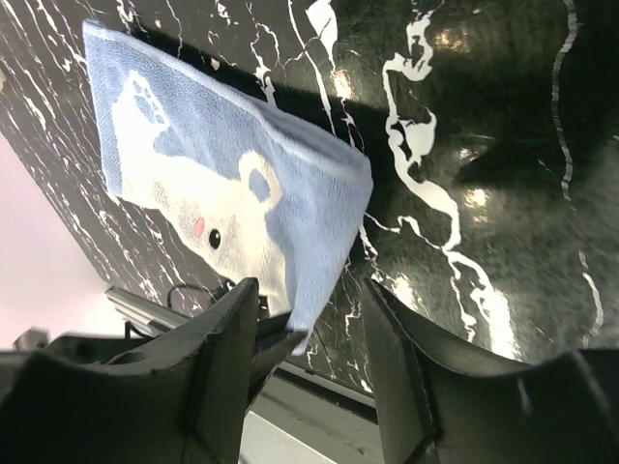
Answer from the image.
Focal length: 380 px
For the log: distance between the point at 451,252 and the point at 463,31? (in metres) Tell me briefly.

I'd say 0.094 m.

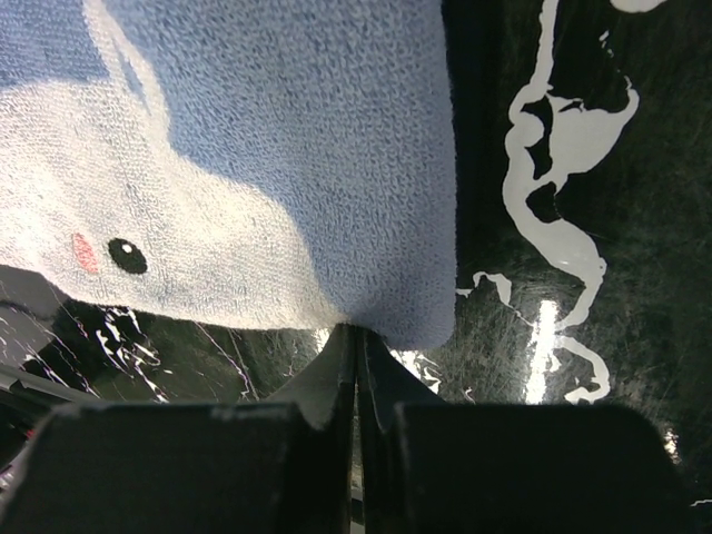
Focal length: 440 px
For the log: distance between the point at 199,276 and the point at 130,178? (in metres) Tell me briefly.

I'd say 0.034 m.

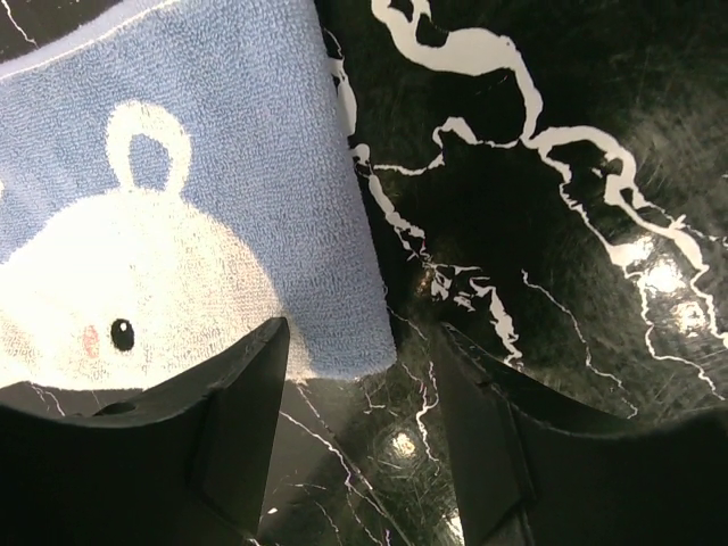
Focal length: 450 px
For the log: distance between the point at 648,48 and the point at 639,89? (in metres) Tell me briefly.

I'd say 0.009 m.

